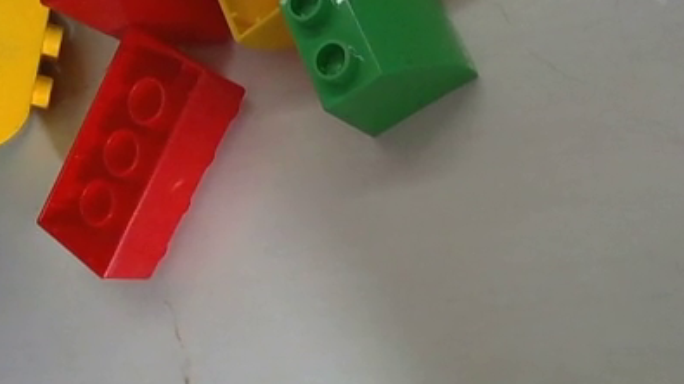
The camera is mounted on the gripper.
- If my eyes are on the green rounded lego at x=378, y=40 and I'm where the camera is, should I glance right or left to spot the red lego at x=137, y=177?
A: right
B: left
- B
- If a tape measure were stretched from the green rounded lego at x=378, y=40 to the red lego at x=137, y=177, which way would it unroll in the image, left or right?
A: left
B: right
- A
